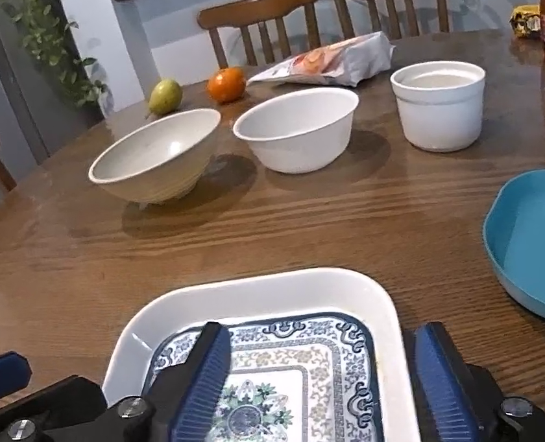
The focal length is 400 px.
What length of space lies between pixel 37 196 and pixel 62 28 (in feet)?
3.815

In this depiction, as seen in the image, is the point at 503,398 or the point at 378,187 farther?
the point at 378,187

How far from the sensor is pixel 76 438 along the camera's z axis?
73mm

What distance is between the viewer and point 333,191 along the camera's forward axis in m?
0.316

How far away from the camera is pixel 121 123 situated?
0.730 m

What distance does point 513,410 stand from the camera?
66 millimetres

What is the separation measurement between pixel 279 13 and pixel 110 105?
80.7 centimetres

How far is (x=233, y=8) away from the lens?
124.9cm

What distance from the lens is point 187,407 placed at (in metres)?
0.079

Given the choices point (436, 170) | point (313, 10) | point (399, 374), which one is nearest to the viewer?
point (399, 374)

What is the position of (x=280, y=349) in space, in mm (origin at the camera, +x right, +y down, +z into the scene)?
(3, 64, 192)

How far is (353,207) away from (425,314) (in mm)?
114

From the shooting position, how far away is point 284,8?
4.037ft

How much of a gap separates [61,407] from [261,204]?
24.8cm

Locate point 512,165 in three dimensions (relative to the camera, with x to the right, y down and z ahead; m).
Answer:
(0.189, -0.045, 0.275)

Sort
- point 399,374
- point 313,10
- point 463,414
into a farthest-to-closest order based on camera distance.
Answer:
point 313,10 → point 399,374 → point 463,414

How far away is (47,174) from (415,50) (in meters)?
0.682

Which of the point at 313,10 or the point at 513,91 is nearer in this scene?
the point at 513,91

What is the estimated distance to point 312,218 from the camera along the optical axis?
0.963 feet

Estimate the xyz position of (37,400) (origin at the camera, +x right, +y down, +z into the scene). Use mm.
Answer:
(-68, 49, 90)

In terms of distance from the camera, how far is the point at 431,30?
1342 mm

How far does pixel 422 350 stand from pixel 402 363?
0.156 feet

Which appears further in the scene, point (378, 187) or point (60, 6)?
point (60, 6)
